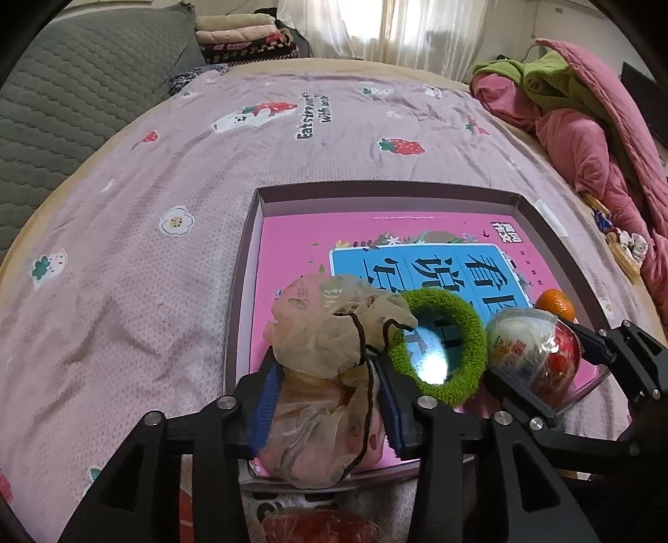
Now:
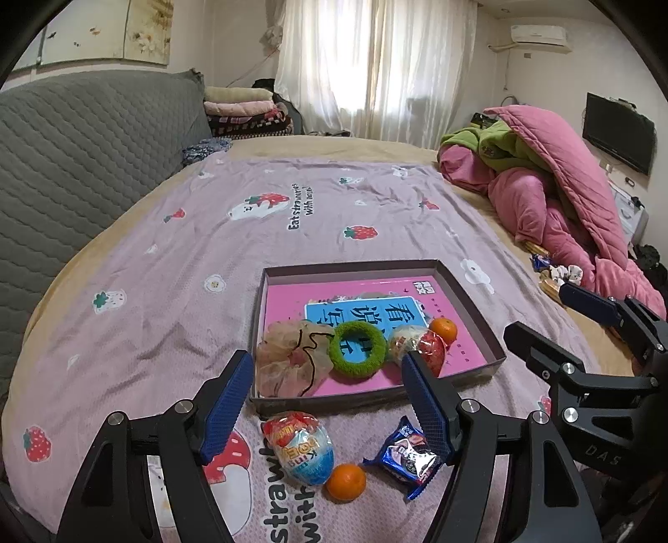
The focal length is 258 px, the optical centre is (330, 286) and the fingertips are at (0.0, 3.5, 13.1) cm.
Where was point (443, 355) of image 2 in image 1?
[576, 363]
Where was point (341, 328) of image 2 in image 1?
[410, 304]
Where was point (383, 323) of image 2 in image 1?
[467, 289]
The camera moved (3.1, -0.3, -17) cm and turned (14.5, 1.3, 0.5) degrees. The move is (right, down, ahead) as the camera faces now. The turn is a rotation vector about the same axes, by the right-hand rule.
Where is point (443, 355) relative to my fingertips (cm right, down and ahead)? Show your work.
Same point in image 1: (576, 363)
Lens distortion: too large to triangulate
Depth ≈ 25.9 cm
Right of the camera ≈ 12.6 cm
Down from the camera ≈ 7.6 cm
From the fingertips = (right, down, depth) - fingertips = (12.6, 7.6, 25.9) - (0.0, 3.5, 13.1) = (12.6, 4.1, 12.8) cm
Between the fingers? no
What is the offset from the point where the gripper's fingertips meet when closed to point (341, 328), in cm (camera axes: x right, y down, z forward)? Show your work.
Same point in image 1: (410, 304)
Lens distortion: small
Corrected for the turn = (410, 304) rotated by (-14.5, -1.3, -0.5) degrees = (408, 371)
Parallax in x = 408 - 341 = 67 px
Pixels from centre = 408 - 330 = 78 px
Depth = (focal length * move right - pixels from centre * move ahead) / parallax = (258 * 3.1 - 78 * (-17)) / 67 = (799.8 - (-1326)) / 67 = 2125.8 / 67 = 31.7 cm
Right of the camera = (x - centre x) * depth / focal length = (341 - 330) * 31.7 / 258 = 1.4 cm
Down from the camera = (y - centre y) * depth / focal length = (328 - 286) * 31.7 / 258 = 5.2 cm
From the fingertips = (right, down, depth) - fingertips = (1.4, 5.2, 31.7) - (0.0, 3.5, 13.1) = (1.4, 1.7, 18.6) cm
Between the fingers? no
